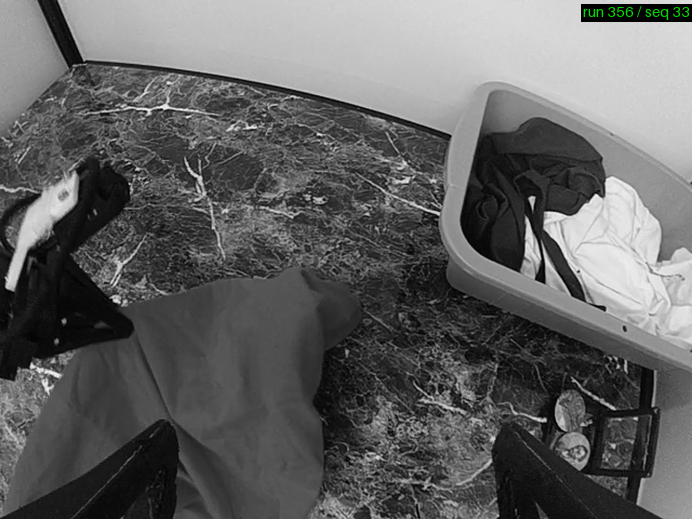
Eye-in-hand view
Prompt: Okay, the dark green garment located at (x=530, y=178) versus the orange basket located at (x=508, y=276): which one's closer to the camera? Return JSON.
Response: {"estimate": "orange basket"}

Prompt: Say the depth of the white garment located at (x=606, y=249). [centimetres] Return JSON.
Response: {"estimate_cm": 36.1}

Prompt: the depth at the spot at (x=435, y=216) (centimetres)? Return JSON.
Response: {"estimate_cm": 41.9}

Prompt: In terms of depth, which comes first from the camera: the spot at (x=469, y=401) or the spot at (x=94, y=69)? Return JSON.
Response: {"estimate": "spot at (x=469, y=401)"}

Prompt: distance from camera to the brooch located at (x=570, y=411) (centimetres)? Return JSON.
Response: {"estimate_cm": 30.0}

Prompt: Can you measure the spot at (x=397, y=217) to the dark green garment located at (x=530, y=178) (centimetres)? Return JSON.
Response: {"estimate_cm": 16.5}

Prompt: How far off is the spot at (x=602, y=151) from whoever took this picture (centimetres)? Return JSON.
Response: {"estimate_cm": 37.9}

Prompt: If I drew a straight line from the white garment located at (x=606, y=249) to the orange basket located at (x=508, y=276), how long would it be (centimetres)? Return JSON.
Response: {"estimate_cm": 21.2}

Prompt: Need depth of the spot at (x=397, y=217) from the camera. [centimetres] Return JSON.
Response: {"estimate_cm": 41.5}

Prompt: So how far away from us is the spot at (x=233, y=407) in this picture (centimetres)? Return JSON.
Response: {"estimate_cm": 25.9}

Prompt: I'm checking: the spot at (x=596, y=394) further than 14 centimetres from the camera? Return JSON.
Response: {"estimate": true}

